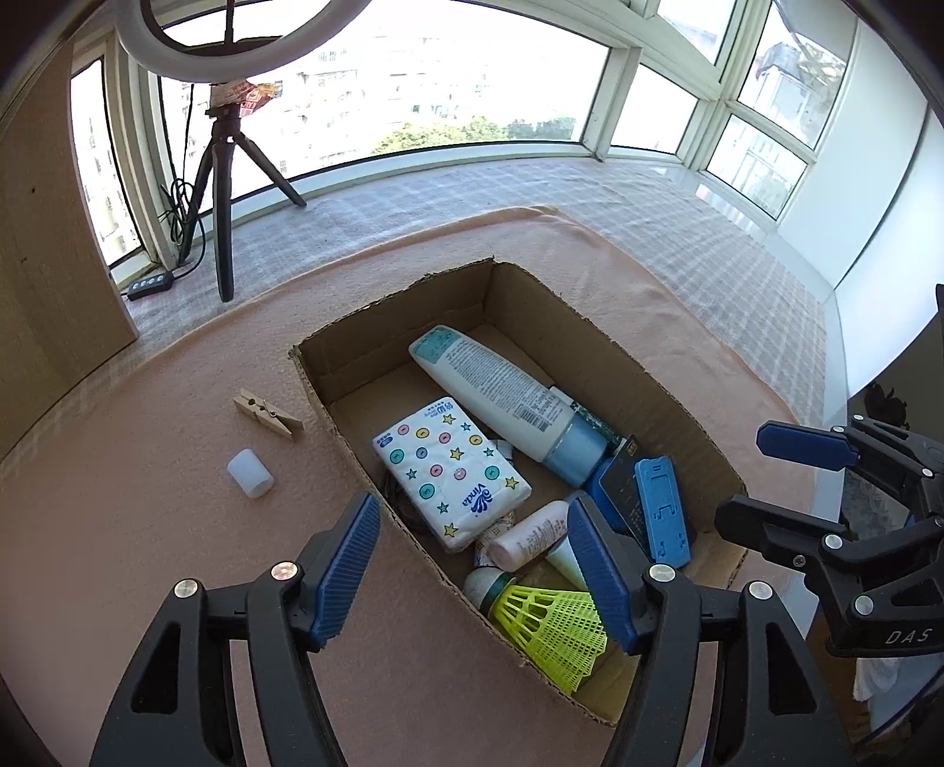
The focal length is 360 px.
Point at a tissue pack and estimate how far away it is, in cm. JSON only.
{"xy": [452, 472], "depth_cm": 18.3}
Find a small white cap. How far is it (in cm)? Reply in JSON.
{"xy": [251, 472], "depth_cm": 19.2}
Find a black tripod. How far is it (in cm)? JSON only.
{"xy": [222, 195], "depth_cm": 23.7}
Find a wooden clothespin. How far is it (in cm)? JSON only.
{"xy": [269, 416], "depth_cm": 21.5}
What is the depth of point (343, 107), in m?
0.360
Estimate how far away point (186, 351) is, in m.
0.243
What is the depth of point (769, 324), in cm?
43.5
